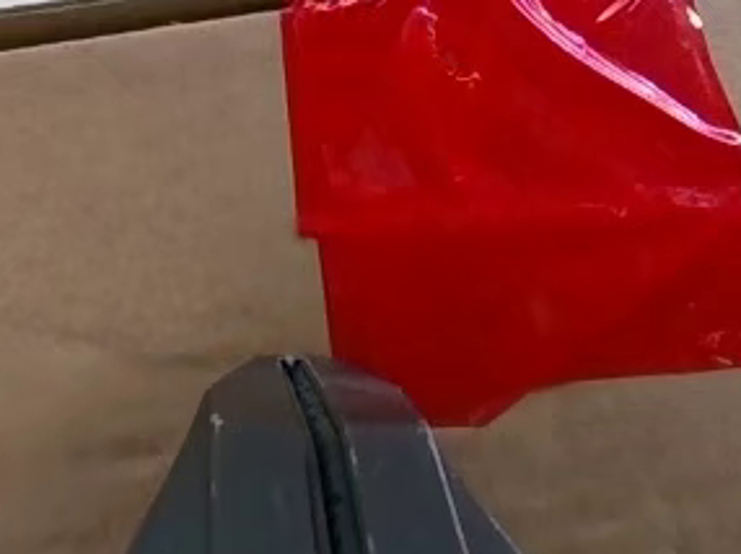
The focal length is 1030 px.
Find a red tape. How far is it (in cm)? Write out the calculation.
Location: (535, 200)
Opposite edges: (299, 214), (739, 127)
Size in pixels = √((739 - 299)² + (214 - 127)²) = 449 px
Actual size ≈ 4.9 cm
Distance = focal length · actual size / size in pixels = 1030 · 4.9 / 449 = 11.2 cm
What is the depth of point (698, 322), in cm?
10.3
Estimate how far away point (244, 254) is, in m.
0.109
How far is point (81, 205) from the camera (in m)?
0.112
